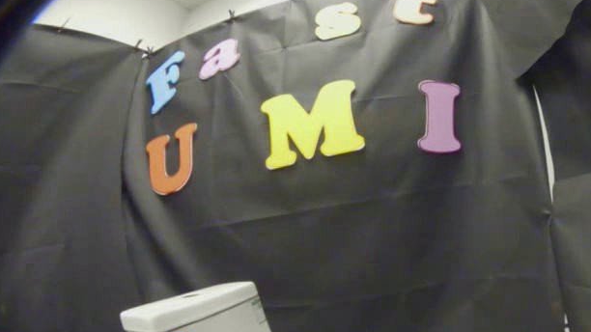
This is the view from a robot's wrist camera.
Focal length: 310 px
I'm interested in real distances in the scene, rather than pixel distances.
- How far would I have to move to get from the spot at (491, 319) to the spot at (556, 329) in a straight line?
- Best guess: 0.267 metres.
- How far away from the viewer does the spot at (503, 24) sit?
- The spot at (503, 24) sits about 0.893 metres away.
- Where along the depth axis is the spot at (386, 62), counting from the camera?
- Estimated at 1.135 metres.
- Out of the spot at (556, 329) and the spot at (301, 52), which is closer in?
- The spot at (556, 329) sits closer.
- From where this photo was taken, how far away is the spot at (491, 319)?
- The camera is 0.825 metres from the spot at (491, 319).
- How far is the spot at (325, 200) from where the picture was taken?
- That's 1.146 metres.
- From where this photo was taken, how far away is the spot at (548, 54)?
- Looks like 0.678 metres.
